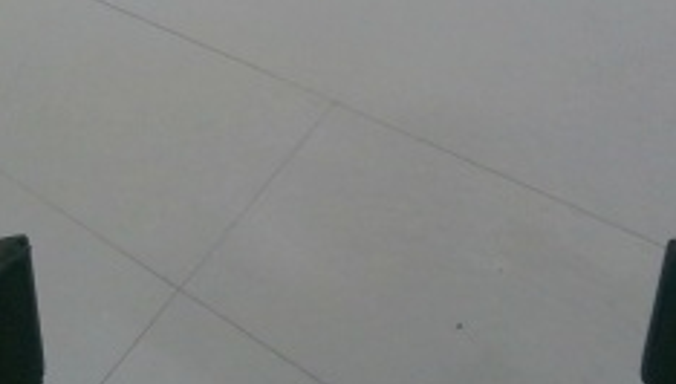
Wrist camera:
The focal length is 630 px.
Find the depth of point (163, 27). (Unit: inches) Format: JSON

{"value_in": 10.9}

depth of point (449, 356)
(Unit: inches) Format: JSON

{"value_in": 7.4}

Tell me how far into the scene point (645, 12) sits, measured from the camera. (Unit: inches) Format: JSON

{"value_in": 10.3}

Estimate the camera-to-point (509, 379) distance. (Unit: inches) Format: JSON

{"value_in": 7.2}

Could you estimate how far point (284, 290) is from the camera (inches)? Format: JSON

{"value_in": 8.0}

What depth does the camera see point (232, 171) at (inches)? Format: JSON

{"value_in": 9.1}

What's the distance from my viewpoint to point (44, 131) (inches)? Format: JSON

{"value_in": 9.7}

